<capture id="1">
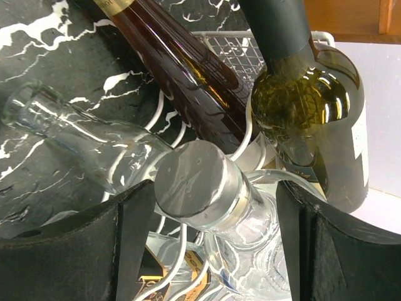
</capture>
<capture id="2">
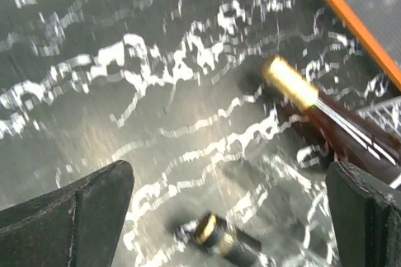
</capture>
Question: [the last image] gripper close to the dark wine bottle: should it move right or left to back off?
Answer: Left.

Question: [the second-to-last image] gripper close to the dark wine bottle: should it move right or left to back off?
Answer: Left.

